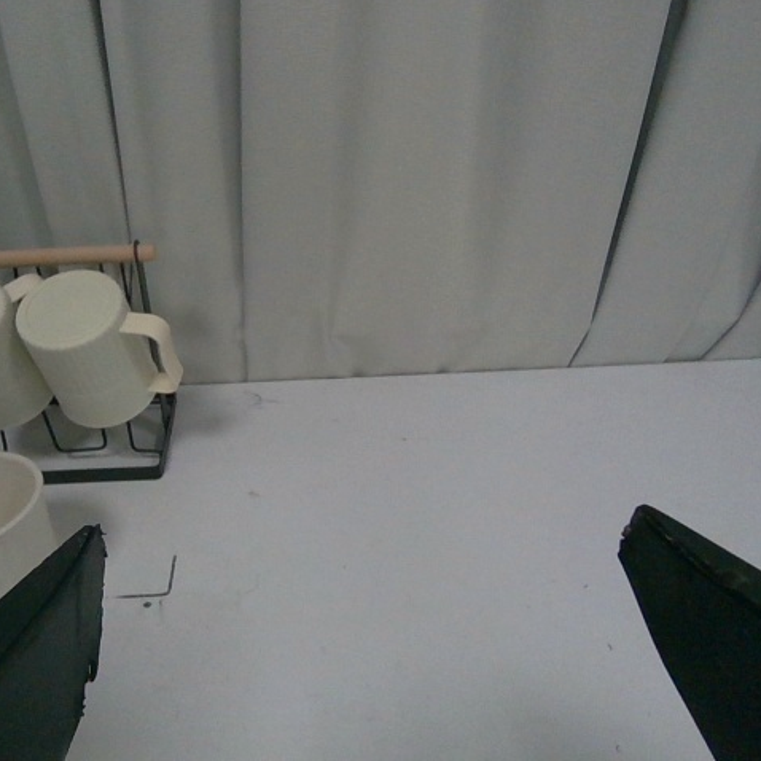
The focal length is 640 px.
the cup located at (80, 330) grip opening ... 3.3 in
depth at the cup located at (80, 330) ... 16.7 in
